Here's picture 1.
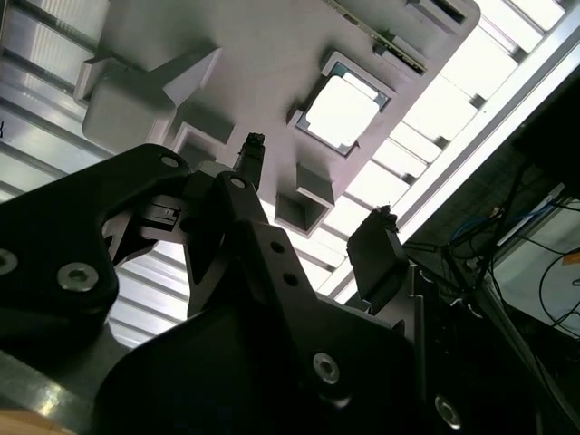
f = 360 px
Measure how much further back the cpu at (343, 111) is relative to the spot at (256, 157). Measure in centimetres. 12.7 cm
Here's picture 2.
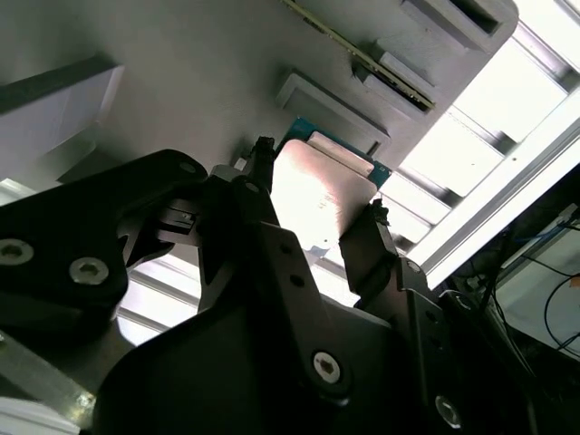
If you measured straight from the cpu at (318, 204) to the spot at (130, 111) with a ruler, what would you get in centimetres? 10.8 cm
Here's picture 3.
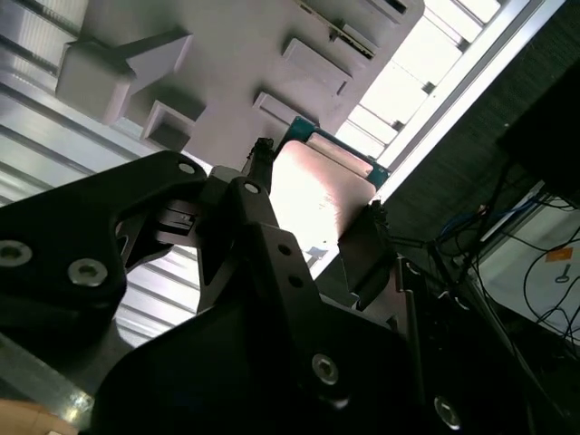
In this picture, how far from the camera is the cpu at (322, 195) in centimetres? 14.4 cm
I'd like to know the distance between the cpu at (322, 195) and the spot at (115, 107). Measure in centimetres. 11.1 cm
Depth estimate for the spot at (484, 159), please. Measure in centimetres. 122.5 cm
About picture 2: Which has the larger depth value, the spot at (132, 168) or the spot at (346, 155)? The spot at (346, 155)
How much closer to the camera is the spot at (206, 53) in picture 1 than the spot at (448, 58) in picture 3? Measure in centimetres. 6.2 cm
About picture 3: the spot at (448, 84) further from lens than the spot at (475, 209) No
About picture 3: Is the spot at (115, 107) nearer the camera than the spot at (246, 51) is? Yes
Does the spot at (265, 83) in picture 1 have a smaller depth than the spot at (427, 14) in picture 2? No
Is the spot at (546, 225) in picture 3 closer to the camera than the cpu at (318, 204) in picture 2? No
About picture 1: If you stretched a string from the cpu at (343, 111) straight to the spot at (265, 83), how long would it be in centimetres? 6.1 cm
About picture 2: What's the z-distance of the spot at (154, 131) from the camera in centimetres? 18.4 cm
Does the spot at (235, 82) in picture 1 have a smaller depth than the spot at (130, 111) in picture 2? No
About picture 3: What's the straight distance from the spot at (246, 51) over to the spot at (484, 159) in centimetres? 117.7 cm
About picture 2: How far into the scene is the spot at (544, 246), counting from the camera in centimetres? 108.1 cm
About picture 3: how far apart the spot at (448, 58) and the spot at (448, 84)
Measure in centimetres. 2.1 cm
